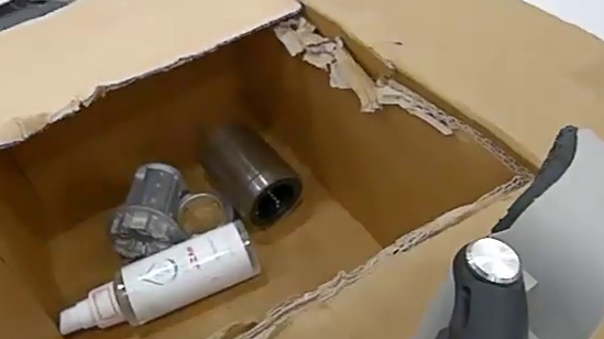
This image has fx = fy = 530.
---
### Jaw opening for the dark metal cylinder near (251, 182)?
~0.051 m

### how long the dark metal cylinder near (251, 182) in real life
~0.087 m

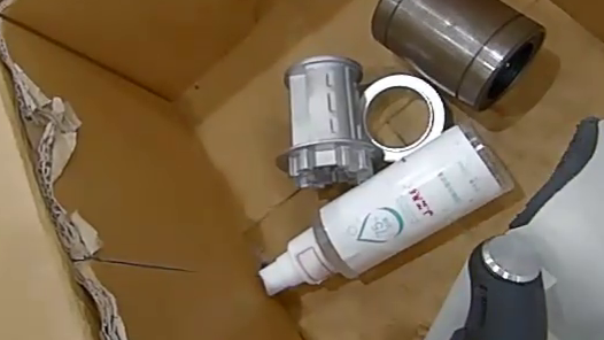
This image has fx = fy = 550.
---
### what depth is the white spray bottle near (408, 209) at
~0.270 m

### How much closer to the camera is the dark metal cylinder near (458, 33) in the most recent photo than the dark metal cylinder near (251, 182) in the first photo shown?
0.104 m

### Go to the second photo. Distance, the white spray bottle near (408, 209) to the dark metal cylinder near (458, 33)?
~0.090 m

